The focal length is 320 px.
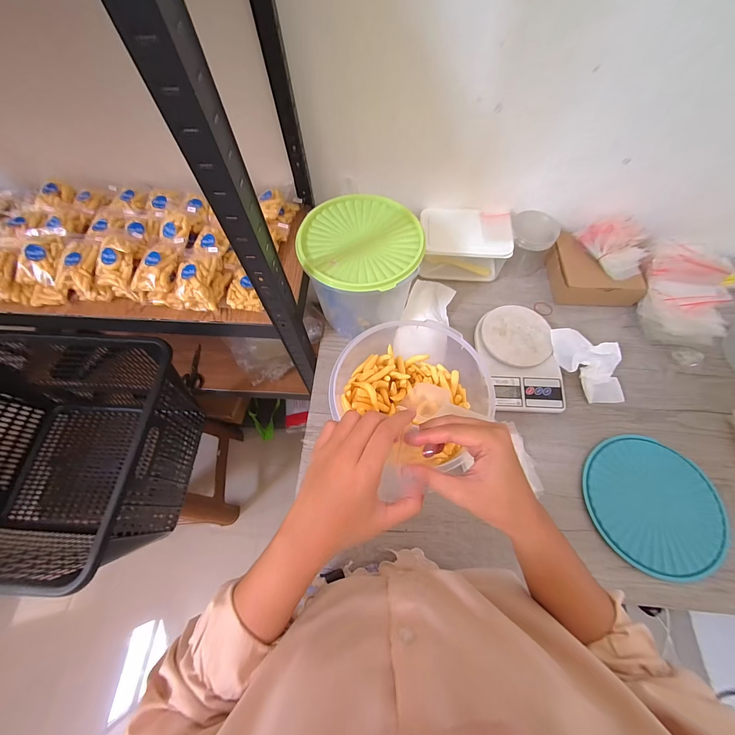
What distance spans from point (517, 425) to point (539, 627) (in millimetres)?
362

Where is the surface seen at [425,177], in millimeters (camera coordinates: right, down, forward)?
(115, -375, 626)

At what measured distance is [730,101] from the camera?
674 millimetres

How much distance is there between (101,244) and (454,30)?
66.2 cm

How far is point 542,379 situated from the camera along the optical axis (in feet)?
1.936

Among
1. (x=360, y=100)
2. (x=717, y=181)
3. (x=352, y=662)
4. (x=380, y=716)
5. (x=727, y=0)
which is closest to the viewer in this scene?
(x=380, y=716)

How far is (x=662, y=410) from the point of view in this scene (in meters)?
0.585

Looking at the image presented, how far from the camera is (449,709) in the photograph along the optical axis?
19.5cm

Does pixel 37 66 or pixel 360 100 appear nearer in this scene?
pixel 360 100

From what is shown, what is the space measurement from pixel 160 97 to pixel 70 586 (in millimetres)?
621

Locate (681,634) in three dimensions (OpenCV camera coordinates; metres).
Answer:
(1.024, 0.870, 1.037)

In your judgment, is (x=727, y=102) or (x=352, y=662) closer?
(x=352, y=662)

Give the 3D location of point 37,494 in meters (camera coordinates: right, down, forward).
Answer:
(-0.860, 0.330, 0.827)

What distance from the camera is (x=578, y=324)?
709 millimetres

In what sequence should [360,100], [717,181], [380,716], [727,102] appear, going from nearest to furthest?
[380,716] < [360,100] < [727,102] < [717,181]

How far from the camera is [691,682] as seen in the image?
248 millimetres

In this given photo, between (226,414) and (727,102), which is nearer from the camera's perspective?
(727,102)

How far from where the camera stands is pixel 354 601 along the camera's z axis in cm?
28.1

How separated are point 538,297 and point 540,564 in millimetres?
598

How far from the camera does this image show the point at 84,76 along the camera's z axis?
67.9 cm

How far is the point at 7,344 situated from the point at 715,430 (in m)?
1.663

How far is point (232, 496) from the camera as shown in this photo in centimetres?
122.7

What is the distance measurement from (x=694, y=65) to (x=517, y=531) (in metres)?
1.059
